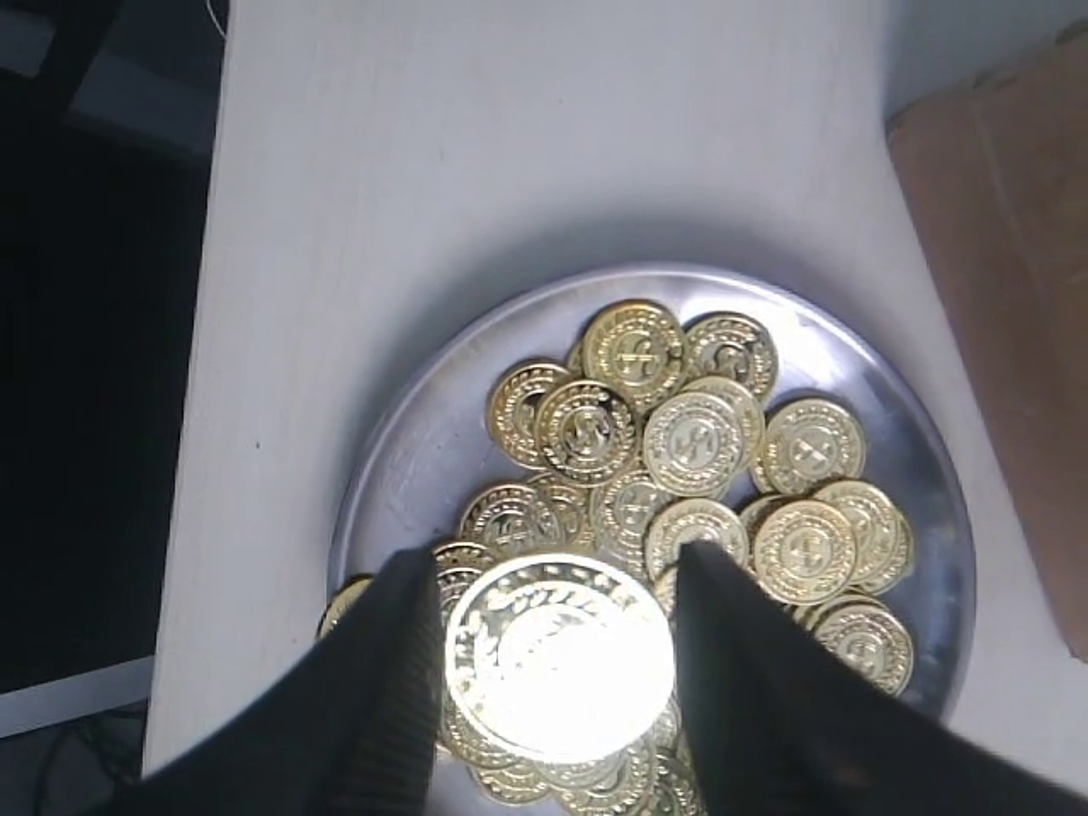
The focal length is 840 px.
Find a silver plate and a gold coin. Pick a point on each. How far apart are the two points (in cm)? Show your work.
Silver plate: pixel (429, 459), depth ≈ 26.0 cm
Gold coin: pixel (806, 548), depth ≈ 27.0 cm
Difference across the image ≈ 12.3 cm
Depth difference = 27.0 − 26.0 = 1.0 cm
Straight-line distance = √(difference across the image² + depth difference²) = √(12.3² + 1.0²) = 12.3 cm
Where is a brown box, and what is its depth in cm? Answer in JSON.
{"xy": [991, 152], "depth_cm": 23.4}
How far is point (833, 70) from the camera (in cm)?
28.2
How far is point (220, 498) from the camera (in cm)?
25.6
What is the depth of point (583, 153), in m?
0.271
